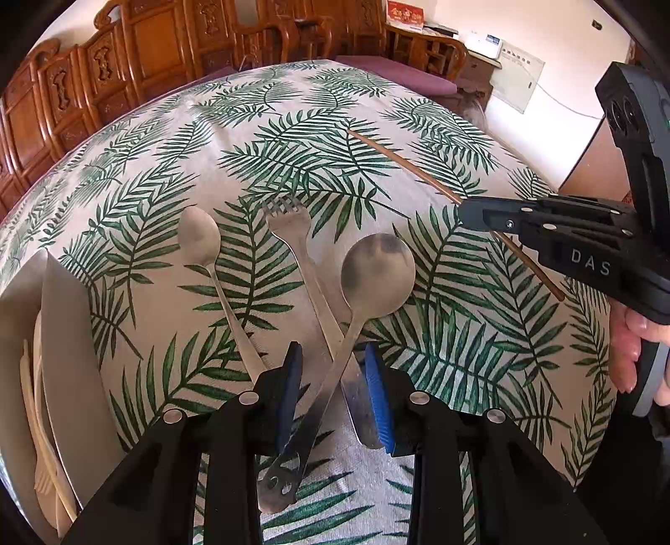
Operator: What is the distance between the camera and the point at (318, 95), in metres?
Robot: That's 0.304 metres.
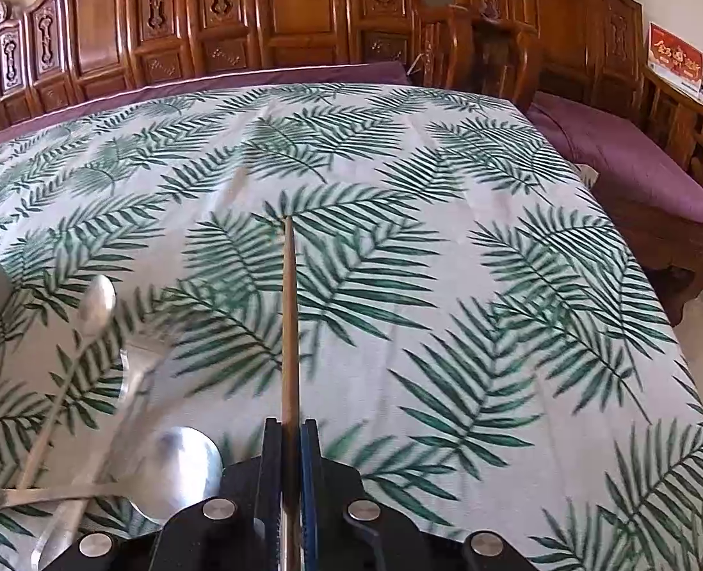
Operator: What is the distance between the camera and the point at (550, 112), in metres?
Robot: That's 0.799 metres.
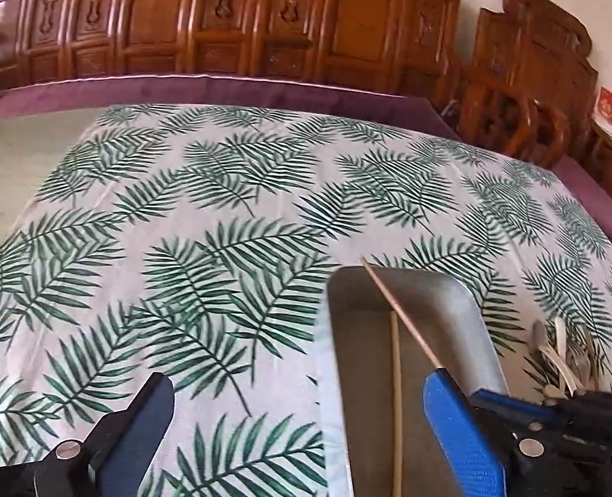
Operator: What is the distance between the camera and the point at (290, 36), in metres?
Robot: That's 1.070 metres.
